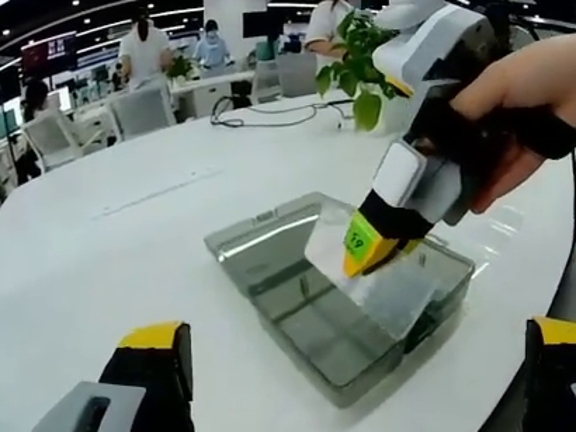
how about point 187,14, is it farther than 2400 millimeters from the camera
Yep.
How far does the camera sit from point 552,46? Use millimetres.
80
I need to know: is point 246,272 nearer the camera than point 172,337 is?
Nope.
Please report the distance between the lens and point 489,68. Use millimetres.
111
